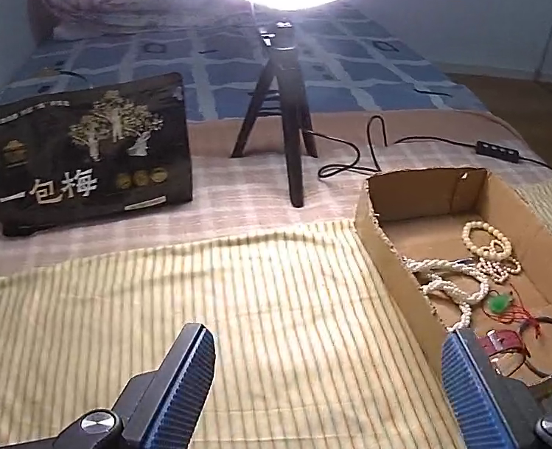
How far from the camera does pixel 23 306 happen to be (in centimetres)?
37.3

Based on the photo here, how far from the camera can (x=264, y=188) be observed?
543mm

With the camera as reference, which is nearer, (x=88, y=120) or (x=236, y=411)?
(x=236, y=411)

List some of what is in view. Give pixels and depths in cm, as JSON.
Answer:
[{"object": "black printed bag", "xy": [84, 155], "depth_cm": 44.2}]

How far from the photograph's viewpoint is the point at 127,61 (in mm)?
919

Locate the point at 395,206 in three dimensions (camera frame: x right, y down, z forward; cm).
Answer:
(12.8, -1.9, 47.9)

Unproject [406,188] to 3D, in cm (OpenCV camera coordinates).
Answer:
(13.8, -3.9, 47.0)

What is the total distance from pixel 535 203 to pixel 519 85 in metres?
1.764

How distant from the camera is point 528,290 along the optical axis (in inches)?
16.21

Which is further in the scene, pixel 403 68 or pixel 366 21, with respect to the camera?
pixel 366 21

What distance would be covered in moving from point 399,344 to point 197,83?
0.641m

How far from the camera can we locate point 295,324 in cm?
38.6

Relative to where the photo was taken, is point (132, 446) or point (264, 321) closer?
point (132, 446)

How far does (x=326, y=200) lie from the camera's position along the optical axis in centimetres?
53.0

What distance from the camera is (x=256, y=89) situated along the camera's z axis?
20.54 inches

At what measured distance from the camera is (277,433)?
0.304 metres

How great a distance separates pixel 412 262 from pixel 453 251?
6.3 cm

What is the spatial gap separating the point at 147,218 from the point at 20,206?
145 millimetres
